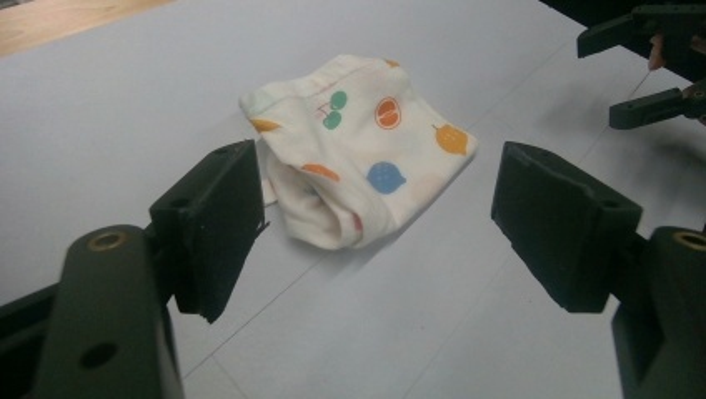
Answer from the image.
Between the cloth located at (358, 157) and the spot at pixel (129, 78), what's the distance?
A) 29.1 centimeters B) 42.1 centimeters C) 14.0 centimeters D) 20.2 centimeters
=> D
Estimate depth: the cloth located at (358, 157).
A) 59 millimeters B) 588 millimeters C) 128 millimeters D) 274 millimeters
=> D
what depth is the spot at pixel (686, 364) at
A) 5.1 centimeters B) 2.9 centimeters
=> A
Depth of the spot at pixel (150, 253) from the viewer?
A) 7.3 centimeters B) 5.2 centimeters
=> A
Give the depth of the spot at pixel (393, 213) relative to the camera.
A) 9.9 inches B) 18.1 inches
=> A
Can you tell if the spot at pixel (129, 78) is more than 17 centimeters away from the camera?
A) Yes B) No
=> A
